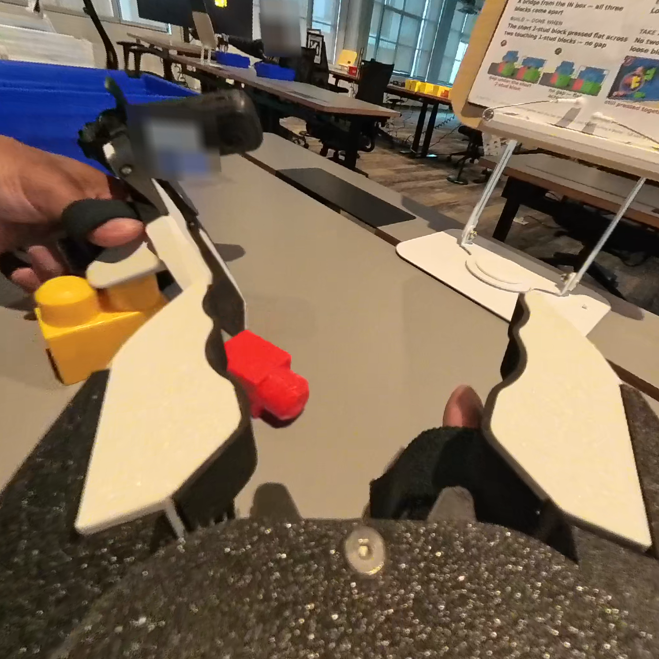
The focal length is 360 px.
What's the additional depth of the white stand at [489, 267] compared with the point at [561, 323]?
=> 307 mm.
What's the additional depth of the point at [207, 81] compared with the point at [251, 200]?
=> 2837 mm.
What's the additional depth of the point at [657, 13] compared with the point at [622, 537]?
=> 218 mm.
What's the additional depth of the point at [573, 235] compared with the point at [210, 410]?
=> 1771 mm.
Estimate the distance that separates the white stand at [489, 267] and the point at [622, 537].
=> 392 mm.
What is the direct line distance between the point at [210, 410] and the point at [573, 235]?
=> 2332 mm.
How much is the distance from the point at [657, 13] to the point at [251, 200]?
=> 473 mm.
